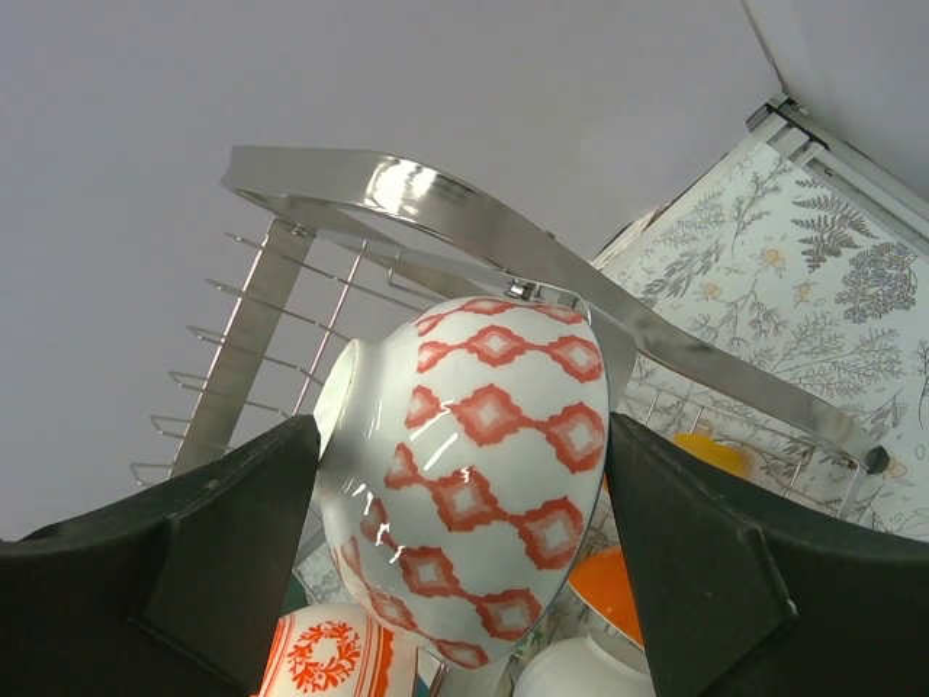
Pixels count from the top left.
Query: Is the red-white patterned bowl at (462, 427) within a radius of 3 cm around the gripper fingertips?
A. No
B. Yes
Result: B
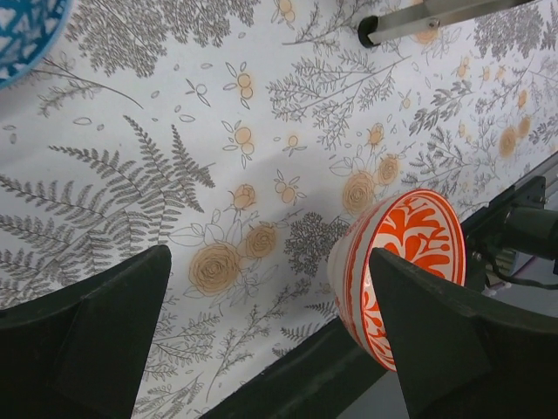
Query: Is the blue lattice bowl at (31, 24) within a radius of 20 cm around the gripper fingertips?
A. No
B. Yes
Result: B
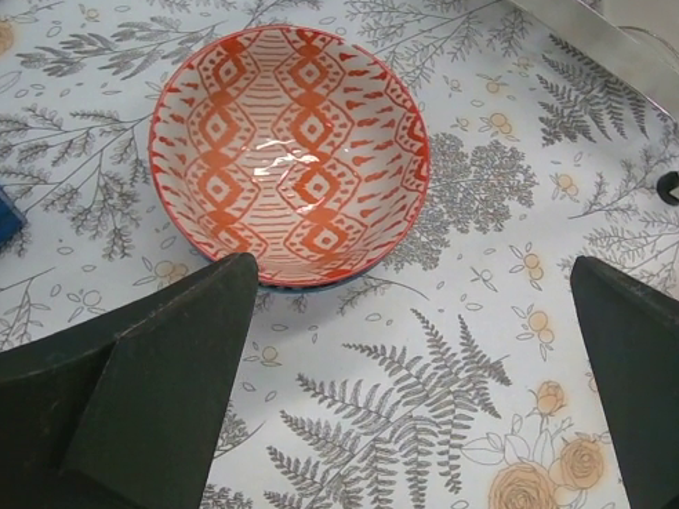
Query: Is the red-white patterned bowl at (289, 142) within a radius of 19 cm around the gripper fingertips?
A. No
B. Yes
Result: B
